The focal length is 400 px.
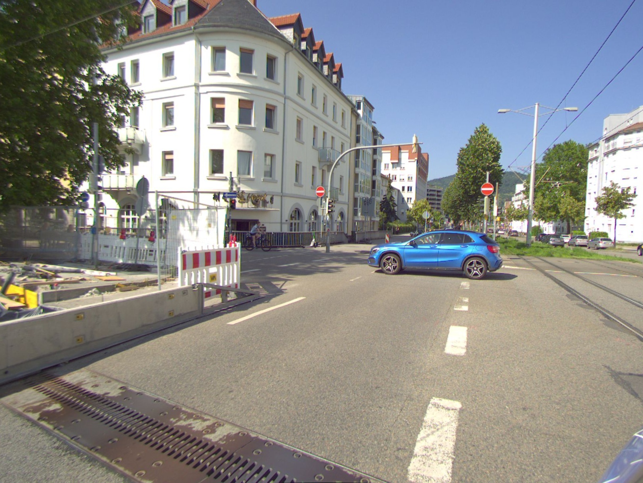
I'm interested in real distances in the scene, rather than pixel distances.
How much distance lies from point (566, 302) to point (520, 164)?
30.9 meters

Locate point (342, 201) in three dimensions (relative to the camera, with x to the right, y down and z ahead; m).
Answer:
(2.22, -4.17, 42.79)

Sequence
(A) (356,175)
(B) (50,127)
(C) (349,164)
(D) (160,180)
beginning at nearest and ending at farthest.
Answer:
(B) (50,127)
(D) (160,180)
(C) (349,164)
(A) (356,175)

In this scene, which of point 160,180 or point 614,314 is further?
point 160,180

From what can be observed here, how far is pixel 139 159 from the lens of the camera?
3036 cm

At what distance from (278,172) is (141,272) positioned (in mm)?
18850

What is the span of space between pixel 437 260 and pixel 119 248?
10718mm

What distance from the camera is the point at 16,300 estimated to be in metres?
7.38

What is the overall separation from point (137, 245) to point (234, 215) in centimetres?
1489

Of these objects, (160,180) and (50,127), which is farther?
(160,180)

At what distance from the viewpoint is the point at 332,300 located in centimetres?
821

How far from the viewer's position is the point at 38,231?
1453 centimetres

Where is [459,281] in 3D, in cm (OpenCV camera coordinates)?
(400, 111, 1151)

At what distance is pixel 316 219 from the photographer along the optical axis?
3716cm

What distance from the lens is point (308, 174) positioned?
34095 millimetres

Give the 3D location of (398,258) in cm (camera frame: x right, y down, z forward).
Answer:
(257, 54, 1327)

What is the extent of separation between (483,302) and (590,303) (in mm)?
2278

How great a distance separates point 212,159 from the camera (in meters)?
29.1

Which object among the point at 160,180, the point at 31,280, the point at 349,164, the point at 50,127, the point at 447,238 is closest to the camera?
the point at 31,280

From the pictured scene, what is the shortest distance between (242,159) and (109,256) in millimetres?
15610

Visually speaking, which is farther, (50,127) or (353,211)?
(353,211)

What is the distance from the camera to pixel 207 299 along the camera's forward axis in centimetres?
790

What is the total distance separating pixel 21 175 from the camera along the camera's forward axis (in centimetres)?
1501
